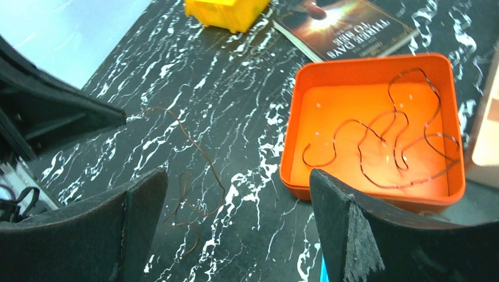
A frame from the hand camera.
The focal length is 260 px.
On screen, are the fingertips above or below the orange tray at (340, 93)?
Below.
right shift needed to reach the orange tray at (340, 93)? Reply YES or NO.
YES.
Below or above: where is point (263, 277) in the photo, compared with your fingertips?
Below.
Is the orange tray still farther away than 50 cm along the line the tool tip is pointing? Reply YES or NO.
NO.
